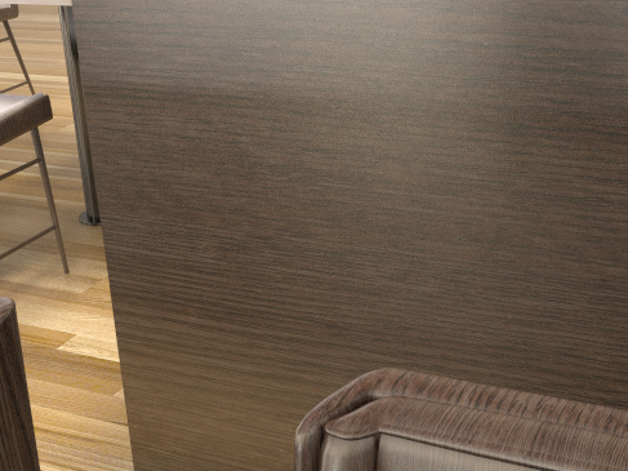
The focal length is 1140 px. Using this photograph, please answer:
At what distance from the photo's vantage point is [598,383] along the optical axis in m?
1.62

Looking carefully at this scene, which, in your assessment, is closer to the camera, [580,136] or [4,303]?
[4,303]

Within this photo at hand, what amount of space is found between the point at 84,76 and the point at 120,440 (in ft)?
2.51

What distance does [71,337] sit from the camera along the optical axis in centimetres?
266

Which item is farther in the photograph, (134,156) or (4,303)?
(134,156)

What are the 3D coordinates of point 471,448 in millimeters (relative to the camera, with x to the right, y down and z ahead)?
(67, 91, 487)

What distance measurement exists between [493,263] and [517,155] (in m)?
0.17

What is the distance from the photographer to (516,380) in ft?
5.49

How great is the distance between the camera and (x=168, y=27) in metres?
1.72

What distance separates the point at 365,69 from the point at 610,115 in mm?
339

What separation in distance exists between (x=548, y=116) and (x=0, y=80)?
161 inches

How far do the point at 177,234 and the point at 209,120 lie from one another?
212 millimetres

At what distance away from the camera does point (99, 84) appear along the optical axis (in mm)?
1817

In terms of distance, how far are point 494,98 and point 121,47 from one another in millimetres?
596

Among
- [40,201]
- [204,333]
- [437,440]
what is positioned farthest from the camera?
[40,201]

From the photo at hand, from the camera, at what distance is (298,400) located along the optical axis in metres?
1.87

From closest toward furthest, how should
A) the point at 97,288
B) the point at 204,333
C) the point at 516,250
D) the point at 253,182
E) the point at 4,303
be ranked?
the point at 4,303 → the point at 516,250 → the point at 253,182 → the point at 204,333 → the point at 97,288

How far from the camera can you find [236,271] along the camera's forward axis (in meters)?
1.83

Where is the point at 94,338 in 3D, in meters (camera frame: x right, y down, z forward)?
(-0.51, 0.24, 2.64)

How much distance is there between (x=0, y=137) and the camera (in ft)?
8.89

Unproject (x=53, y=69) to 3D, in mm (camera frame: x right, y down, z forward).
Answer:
(-1219, -777, 5331)

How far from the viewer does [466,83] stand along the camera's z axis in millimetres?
1548

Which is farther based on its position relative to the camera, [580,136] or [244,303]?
[244,303]
